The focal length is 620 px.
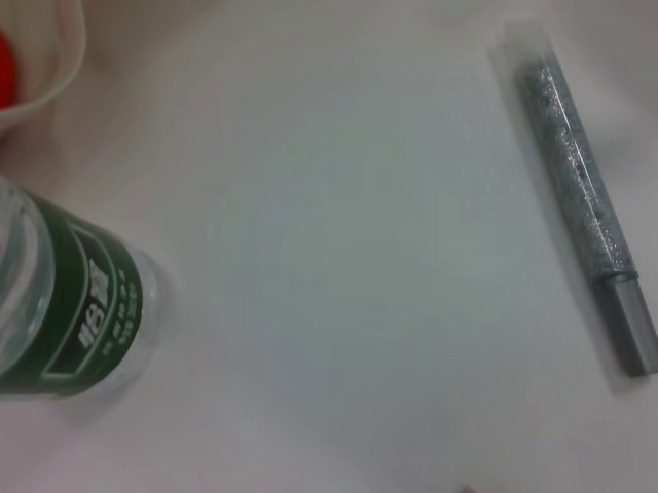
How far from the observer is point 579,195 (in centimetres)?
21.2

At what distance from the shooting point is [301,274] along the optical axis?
0.229 meters

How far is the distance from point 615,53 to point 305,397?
16.7 cm

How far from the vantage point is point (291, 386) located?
8.70 inches

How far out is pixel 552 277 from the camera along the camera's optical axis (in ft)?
0.711

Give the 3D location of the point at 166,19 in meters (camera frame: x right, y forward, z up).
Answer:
(-0.064, 0.260, 0.095)

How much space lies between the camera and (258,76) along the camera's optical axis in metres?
0.248

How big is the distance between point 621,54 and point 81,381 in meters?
0.216

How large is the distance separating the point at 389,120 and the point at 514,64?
51mm

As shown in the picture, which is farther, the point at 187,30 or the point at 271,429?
the point at 187,30

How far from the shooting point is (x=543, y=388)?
210 mm

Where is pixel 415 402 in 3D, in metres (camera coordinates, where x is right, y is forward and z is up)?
(0.032, 0.214, -0.052)

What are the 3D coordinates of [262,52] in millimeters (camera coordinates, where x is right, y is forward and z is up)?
(-23, 250, 78)

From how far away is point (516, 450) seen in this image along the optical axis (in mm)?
207

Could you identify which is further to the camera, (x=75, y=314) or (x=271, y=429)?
(x=271, y=429)

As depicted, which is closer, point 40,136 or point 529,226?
point 529,226

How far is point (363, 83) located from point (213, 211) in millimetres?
76

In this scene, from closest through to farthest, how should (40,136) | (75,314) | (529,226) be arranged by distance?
1. (75,314)
2. (529,226)
3. (40,136)

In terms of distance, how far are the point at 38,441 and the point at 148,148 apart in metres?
0.116

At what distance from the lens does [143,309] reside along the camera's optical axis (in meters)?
0.208

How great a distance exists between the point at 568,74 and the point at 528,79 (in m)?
0.017

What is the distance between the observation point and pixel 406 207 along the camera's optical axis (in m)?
0.229

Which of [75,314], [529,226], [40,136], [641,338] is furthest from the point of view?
[40,136]
